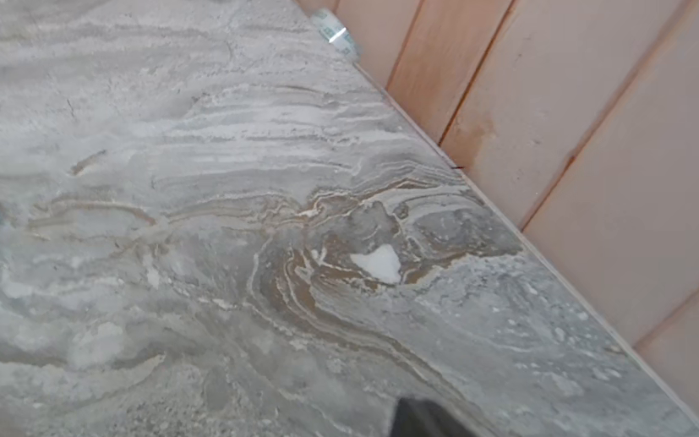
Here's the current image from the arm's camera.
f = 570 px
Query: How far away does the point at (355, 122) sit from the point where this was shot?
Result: I'd say 35.1 centimeters.
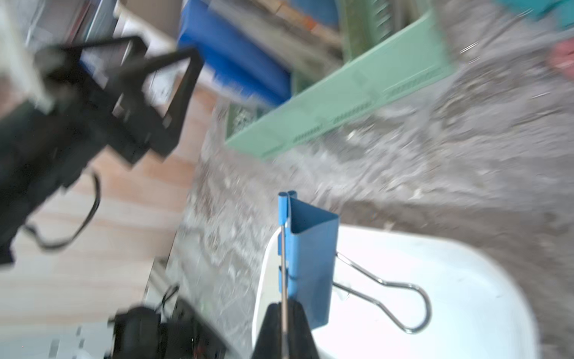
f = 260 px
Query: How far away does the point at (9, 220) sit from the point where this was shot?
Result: I'd say 17.1 centimeters.
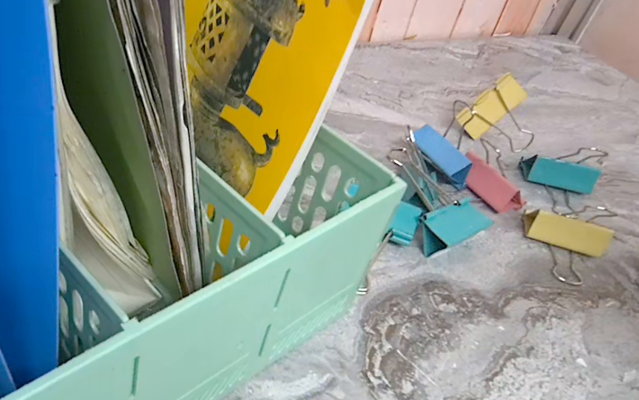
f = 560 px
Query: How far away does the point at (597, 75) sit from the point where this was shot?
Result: I'd say 71.7 centimeters.
